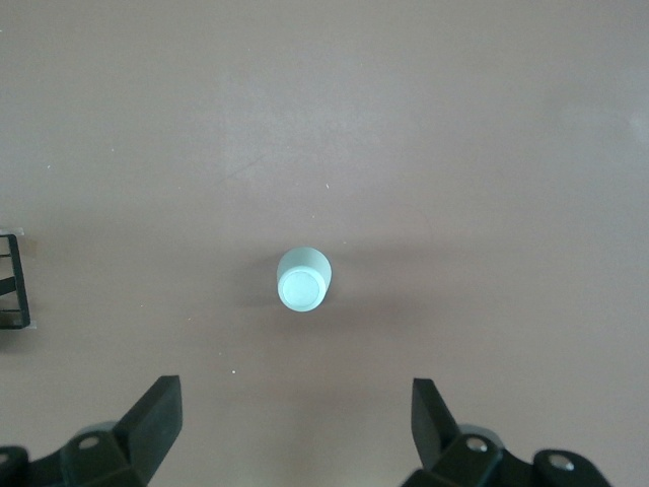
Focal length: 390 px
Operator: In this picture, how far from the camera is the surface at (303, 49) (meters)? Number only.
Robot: 0.497
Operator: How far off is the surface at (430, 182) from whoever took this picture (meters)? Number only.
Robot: 0.527
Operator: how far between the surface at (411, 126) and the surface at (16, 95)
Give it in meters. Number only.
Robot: 0.511
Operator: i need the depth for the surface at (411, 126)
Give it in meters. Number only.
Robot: 0.515
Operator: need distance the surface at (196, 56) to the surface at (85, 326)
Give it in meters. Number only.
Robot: 0.401
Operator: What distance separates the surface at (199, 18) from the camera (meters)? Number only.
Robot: 0.489
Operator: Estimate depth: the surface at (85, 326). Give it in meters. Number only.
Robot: 0.553
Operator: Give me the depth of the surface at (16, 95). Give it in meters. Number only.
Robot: 0.500
